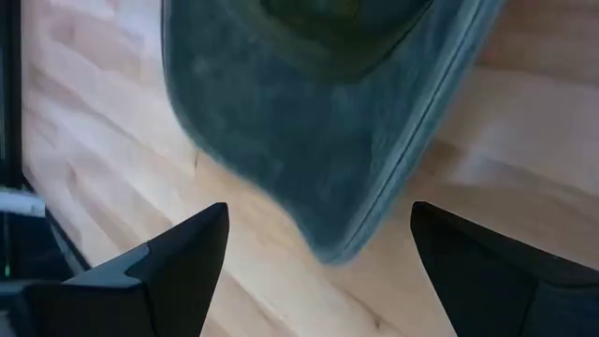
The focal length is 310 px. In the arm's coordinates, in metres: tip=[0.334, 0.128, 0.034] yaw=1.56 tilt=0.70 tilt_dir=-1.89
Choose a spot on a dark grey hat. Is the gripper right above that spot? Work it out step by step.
Dark grey hat: at (313, 82)
Where the gripper would land: (371, 200)
Offset right in the picture ≈ -0.037 m
Offset up in the picture ≈ 0.055 m
Picture right, in the arm's axes = (cos(yaw), sin(yaw)) = (cos(1.56), sin(1.56)) = (0.011, 1.000)
Picture up, in the arm's axes = (-sin(yaw), cos(yaw)) = (-1.000, 0.011)
Move = offset right × picture right + offset up × picture up = -0.037 × (0.011, 1.000) + 0.055 × (-1.000, 0.011) = (-0.055, -0.036) m
New position = tip + move = (0.334, 0.128) + (-0.055, -0.036) = (0.279, 0.092) m
Distance to move = √((-0.055)² + (-0.036)²) = 0.066 m
Lined up (within 0.02 m)? 0.066 ≥ 0.02, so no
